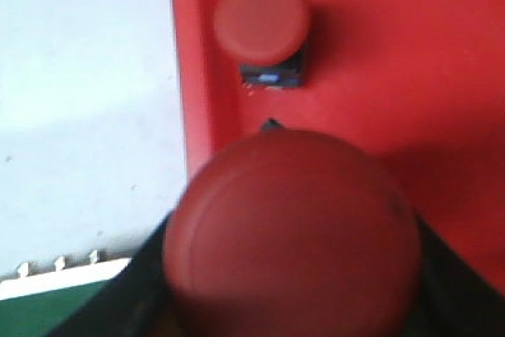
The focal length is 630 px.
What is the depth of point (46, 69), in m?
0.330
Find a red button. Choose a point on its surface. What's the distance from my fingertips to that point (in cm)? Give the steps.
Where the fingertips would meet: at (302, 256), depth ≈ 11.7 cm
Red button: at (263, 9), depth ≈ 24.9 cm
Ahead = object depth − fingertip depth = 24.9 − 11.7 = 13.2 cm
Right of the fingertips ≈ -1.2 cm
Down from the fingertips ≈ -6.1 cm
Straight-line distance = √(ahead² + right² + down²) = √(13.2² + (-1.2)² + (-6.1)²) = 14.6 cm
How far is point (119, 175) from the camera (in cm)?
31.7
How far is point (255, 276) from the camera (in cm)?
8.4
